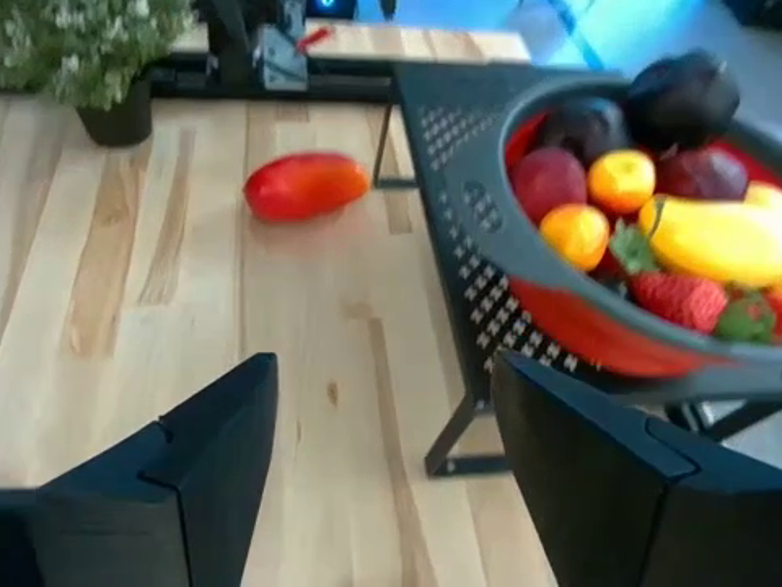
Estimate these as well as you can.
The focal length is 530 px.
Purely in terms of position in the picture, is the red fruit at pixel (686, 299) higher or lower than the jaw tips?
In the picture, the red fruit at pixel (686, 299) appears higher than the jaw tips.

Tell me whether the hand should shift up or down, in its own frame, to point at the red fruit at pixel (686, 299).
You'd move down.

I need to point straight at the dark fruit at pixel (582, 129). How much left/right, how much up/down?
Shift 116 mm right and 37 mm up.

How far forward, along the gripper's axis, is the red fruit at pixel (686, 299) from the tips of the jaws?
109 mm forward.

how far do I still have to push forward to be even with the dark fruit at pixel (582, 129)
It's 200 mm.

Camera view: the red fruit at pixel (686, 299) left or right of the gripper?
right

